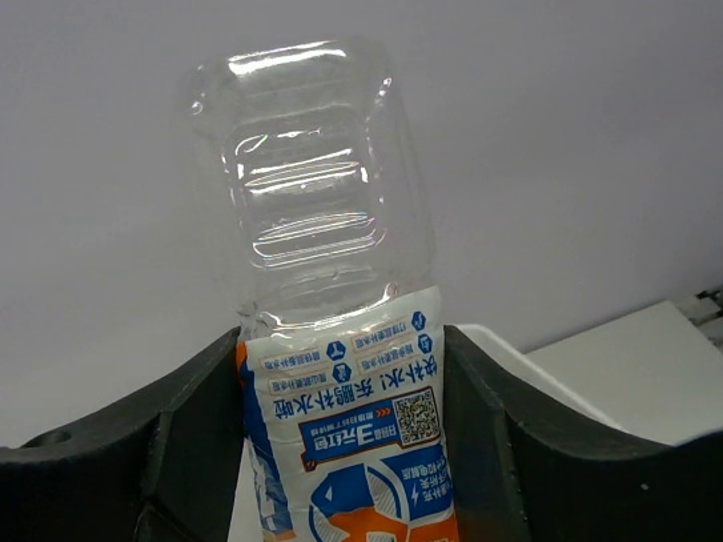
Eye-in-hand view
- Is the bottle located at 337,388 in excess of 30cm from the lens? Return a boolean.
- false
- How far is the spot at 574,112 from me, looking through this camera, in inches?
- 15.4in
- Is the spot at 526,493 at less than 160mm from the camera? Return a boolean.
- true
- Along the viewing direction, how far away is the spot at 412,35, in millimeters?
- 332mm
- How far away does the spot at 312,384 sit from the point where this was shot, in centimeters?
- 11.4cm
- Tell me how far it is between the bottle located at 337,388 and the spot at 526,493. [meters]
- 0.054m
